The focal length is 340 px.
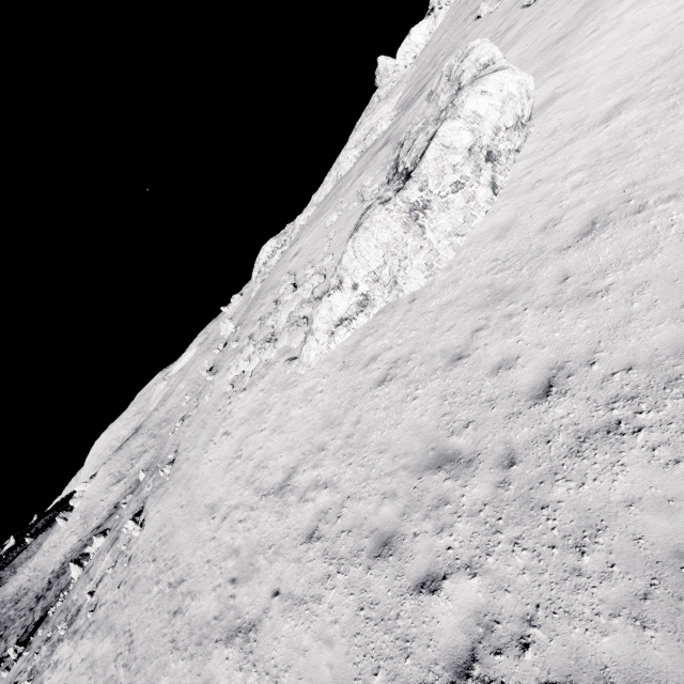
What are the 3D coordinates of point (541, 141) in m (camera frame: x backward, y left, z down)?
(-10.59, -6.17, -6.21)

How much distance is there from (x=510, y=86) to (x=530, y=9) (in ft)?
34.8

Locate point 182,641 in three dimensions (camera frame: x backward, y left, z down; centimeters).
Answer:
(-885, 414, 776)

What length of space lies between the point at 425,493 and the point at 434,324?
447 cm

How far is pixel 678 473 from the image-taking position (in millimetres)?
4129

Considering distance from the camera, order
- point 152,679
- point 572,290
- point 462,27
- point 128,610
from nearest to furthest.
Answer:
point 572,290, point 152,679, point 128,610, point 462,27

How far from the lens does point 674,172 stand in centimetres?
686

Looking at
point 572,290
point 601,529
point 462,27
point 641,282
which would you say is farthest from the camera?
point 462,27

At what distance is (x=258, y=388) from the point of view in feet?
49.0

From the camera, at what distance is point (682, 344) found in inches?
195

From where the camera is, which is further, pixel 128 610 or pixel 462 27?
pixel 462 27

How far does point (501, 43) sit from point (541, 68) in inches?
191

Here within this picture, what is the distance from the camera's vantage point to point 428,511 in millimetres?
6148

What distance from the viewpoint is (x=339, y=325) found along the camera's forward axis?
12039 millimetres

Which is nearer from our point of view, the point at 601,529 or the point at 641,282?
the point at 601,529

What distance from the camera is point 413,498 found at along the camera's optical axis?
6539 mm

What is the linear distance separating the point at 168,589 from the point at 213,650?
414 centimetres

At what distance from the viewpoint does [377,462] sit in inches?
305

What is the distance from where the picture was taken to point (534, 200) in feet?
30.6

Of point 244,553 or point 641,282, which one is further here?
point 244,553

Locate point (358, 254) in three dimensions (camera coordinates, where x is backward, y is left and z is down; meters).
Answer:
(-11.31, -0.55, -2.88)

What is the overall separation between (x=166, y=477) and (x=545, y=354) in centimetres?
1854

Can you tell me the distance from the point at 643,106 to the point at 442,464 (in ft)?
33.3
